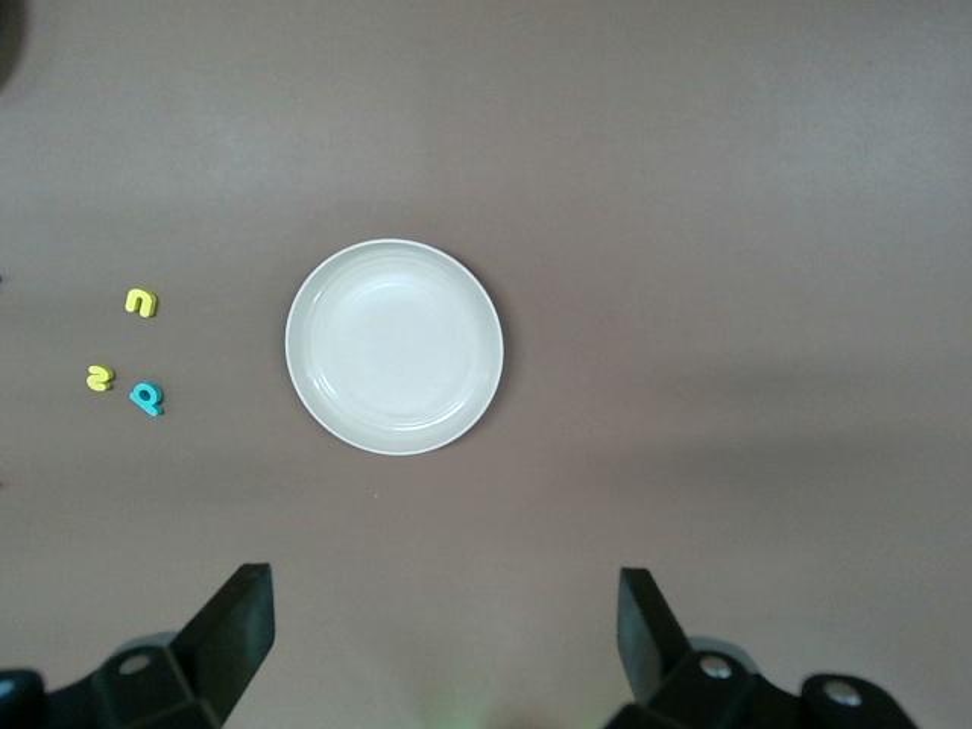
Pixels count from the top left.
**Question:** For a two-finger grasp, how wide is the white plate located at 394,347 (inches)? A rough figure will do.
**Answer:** Maybe 8 inches.

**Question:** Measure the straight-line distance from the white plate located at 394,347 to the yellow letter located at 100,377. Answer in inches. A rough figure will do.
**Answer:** Around 11 inches, point to point.

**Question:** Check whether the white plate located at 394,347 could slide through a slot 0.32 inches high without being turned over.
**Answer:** No

